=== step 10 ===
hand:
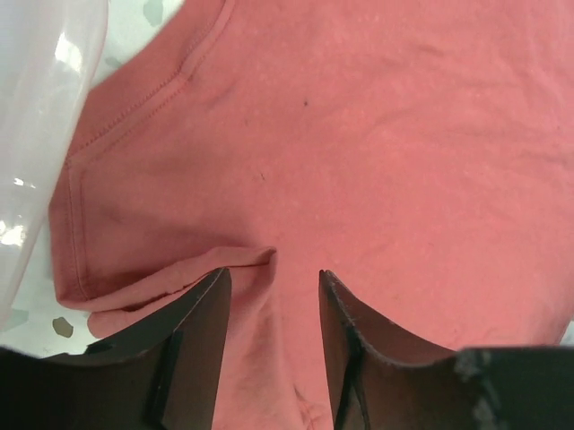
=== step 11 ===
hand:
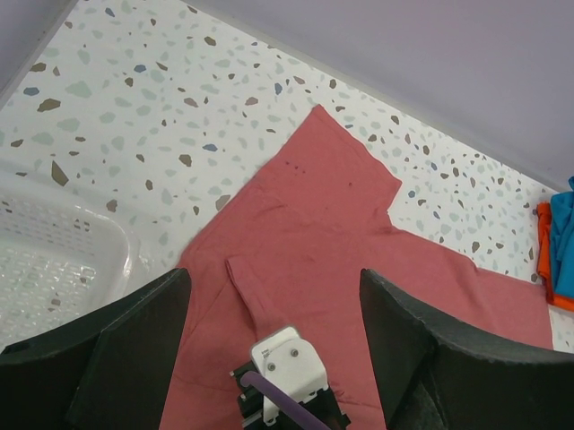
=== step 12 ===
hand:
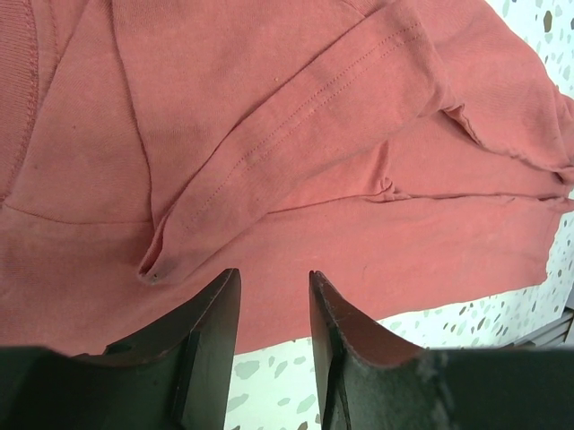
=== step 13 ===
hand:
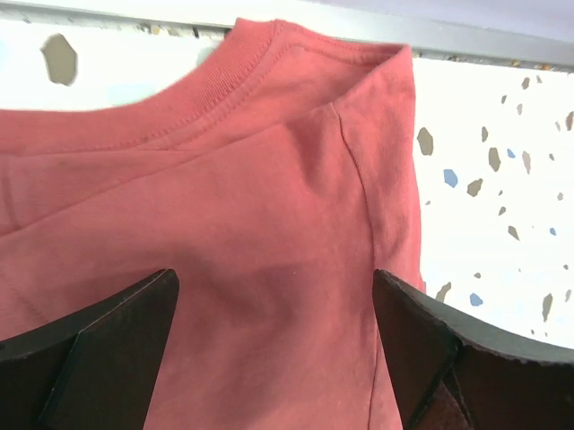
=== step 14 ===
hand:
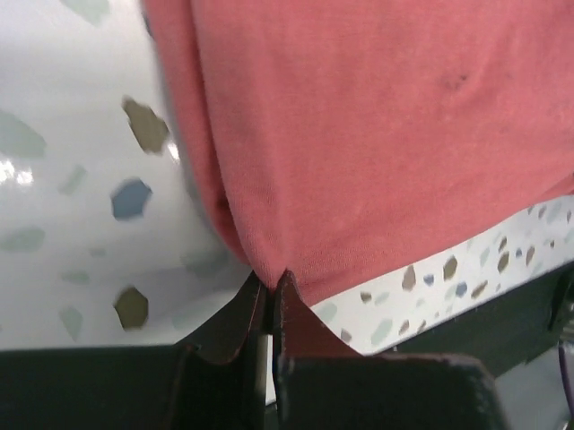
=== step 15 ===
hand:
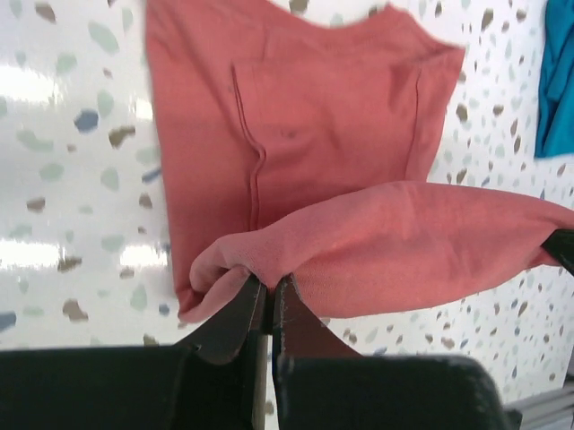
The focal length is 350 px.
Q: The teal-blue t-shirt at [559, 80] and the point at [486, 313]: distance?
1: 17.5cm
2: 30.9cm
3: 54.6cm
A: 2: 30.9cm
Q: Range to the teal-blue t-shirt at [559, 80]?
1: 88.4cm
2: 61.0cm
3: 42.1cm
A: 3: 42.1cm
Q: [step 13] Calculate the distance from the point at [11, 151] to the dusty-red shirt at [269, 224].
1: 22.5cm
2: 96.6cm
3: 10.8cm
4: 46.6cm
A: 3: 10.8cm
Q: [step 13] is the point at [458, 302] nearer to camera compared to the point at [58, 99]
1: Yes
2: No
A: 2: No
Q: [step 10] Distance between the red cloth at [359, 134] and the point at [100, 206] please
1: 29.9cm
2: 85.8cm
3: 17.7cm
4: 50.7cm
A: 3: 17.7cm
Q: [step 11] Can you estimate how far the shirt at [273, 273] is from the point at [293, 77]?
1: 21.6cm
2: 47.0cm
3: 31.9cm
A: 3: 31.9cm
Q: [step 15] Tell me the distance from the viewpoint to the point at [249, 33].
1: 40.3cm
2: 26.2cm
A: 2: 26.2cm
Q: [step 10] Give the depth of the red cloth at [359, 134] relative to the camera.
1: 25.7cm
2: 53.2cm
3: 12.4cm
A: 1: 25.7cm
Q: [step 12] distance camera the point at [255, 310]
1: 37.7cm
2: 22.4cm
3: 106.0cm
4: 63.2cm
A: 2: 22.4cm
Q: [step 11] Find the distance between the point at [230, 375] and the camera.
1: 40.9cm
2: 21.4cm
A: 1: 40.9cm
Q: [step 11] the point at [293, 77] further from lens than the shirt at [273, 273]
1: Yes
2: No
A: 1: Yes
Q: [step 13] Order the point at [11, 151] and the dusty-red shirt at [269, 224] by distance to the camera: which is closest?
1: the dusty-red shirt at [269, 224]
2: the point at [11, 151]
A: 2: the point at [11, 151]
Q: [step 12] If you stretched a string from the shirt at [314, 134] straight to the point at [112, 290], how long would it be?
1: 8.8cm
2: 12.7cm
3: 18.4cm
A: 2: 12.7cm
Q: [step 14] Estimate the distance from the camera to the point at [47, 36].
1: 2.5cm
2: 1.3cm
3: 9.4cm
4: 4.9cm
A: 3: 9.4cm
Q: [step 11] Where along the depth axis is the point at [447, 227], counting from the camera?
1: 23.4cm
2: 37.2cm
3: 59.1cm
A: 3: 59.1cm
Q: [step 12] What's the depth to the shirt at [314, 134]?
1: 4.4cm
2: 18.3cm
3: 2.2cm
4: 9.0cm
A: 2: 18.3cm
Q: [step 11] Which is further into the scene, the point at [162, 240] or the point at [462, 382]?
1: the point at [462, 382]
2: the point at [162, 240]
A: 2: the point at [162, 240]
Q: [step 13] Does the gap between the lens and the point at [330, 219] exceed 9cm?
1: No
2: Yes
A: 2: Yes
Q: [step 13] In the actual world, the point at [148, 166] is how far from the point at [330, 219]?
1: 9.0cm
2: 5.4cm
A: 1: 9.0cm
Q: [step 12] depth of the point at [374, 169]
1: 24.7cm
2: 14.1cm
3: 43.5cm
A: 1: 24.7cm
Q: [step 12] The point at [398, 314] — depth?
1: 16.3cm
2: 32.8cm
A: 2: 32.8cm
